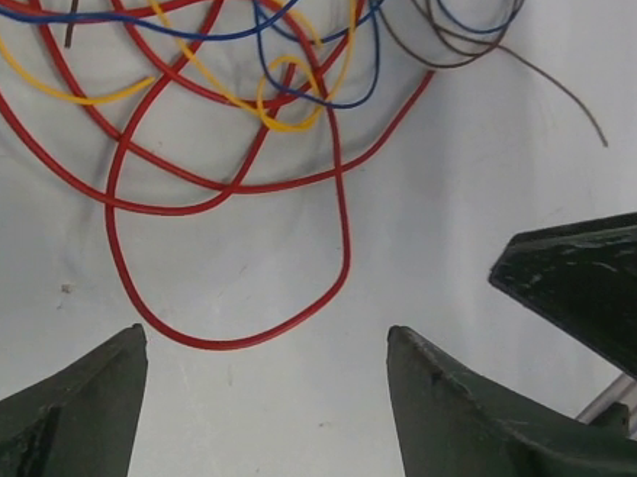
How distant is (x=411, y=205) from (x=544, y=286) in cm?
13.5

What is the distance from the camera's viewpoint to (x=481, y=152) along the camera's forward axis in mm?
333

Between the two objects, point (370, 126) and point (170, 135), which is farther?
point (370, 126)

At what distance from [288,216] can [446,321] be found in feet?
0.434

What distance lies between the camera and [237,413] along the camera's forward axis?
0.242 m

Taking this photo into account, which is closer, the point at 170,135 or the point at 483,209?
the point at 170,135

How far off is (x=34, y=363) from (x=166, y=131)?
0.095 meters

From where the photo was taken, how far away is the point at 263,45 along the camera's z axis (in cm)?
23.1

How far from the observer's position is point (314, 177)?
252mm

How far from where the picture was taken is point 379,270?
0.290 m

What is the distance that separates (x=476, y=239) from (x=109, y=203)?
8.87 inches

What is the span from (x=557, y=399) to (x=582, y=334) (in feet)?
0.986

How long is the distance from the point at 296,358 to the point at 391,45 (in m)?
0.154

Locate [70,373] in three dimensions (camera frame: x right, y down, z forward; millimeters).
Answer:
(-48, 26, 106)

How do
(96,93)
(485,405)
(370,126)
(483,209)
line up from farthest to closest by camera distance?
(483,209)
(370,126)
(96,93)
(485,405)

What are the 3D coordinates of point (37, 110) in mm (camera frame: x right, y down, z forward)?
(-91, -41, 178)

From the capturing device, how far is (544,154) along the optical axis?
0.377m

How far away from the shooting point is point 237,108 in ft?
0.741

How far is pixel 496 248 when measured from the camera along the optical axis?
0.356 m

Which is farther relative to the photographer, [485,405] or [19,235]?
[19,235]

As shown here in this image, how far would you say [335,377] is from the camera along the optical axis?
0.279 m

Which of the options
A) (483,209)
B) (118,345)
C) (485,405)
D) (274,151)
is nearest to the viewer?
(485,405)

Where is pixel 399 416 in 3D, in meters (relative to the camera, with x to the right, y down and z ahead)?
(0.019, 0.043, 0.135)
